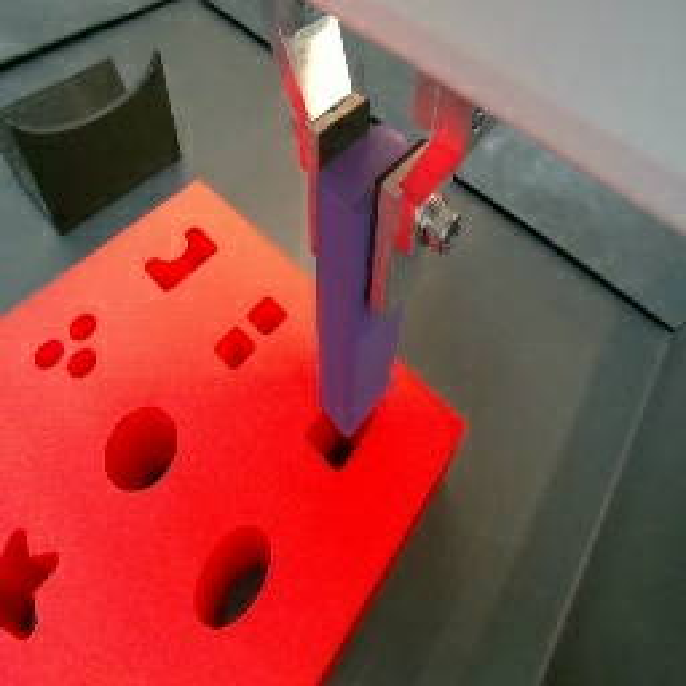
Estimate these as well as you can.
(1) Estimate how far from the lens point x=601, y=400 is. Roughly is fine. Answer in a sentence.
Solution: The camera is 294 mm from point x=601, y=400.
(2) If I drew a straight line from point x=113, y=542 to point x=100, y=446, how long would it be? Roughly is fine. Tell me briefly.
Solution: Looks like 40 mm.
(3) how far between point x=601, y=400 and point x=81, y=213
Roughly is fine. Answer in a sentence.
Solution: It comes to 420 mm.
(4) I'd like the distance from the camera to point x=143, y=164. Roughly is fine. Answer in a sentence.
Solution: I'd estimate 373 mm.
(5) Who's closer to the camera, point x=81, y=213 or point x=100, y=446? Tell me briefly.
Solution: Going with point x=100, y=446.
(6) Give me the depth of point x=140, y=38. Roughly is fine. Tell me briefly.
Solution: About 505 mm from the camera.
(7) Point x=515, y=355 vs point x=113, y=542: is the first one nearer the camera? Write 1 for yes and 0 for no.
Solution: 0
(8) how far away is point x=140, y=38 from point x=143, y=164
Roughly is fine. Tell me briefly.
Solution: Straight line: 216 mm.
